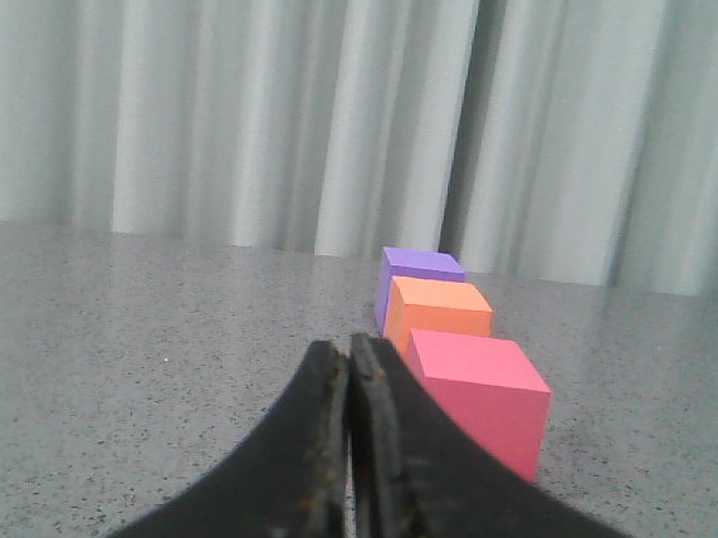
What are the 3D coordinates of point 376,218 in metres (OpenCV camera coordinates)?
(0.021, -0.062, 0.749)

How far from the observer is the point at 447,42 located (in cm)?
67.4

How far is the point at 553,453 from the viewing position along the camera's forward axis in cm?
36.1

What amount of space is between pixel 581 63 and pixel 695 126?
16.0 cm

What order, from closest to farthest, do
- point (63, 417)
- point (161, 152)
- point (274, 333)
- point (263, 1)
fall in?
point (63, 417), point (274, 333), point (263, 1), point (161, 152)

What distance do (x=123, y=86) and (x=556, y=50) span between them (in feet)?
1.601

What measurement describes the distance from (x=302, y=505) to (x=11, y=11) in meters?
0.727

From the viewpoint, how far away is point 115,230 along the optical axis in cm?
69.9

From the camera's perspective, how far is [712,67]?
0.715m

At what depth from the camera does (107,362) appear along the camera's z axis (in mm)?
392

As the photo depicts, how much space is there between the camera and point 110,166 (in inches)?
27.61

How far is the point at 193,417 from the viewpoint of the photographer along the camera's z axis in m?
0.343

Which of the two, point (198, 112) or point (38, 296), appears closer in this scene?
point (38, 296)

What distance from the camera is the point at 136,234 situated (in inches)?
27.51

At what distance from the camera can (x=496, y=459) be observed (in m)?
0.078

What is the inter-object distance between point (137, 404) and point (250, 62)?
1.450 ft

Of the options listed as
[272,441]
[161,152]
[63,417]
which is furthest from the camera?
[161,152]

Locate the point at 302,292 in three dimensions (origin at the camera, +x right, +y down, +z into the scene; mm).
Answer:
(-53, 22, 579)

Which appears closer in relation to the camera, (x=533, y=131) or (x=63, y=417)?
(x=63, y=417)

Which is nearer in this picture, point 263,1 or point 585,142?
point 263,1

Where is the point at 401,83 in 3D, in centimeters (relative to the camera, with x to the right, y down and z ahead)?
(4.9, -21.4, 70.6)

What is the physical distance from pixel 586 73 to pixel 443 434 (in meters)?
0.716

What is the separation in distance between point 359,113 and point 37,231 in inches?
14.61
